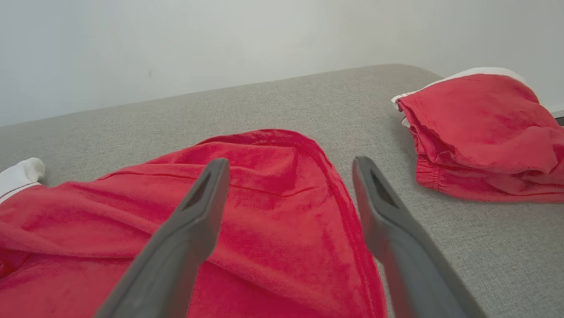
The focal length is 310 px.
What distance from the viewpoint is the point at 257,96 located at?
430mm

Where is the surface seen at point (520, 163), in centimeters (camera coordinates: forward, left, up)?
(20.4, -16.9, -0.3)

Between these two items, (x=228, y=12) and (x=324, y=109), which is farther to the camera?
(x=228, y=12)

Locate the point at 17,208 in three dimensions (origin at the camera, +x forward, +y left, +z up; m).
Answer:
(0.244, 0.205, -0.038)

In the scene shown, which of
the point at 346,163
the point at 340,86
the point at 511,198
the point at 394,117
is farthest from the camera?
the point at 340,86

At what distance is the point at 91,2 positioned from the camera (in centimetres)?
54.2

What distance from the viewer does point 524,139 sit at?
0.722ft

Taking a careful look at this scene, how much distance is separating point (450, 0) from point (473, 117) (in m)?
0.50

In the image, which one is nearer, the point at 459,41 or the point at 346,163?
the point at 346,163

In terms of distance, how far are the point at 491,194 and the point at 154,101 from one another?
43.5 centimetres

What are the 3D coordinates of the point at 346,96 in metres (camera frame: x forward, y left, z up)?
(0.398, -0.085, 0.083)

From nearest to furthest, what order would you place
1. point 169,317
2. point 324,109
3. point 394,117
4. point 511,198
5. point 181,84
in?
point 169,317 → point 511,198 → point 394,117 → point 324,109 → point 181,84

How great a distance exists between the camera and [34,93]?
60.6 centimetres

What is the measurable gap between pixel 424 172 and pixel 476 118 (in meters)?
0.07

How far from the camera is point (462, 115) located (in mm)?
256

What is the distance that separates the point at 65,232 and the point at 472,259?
28.7cm

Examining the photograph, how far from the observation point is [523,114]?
268 mm

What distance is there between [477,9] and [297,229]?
68.5 centimetres

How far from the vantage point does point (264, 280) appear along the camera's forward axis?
0.598ft

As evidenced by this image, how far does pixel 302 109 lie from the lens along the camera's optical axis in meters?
0.38

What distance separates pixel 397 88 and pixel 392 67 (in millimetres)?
123

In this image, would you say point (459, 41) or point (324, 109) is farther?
point (459, 41)

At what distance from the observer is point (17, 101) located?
1.997ft
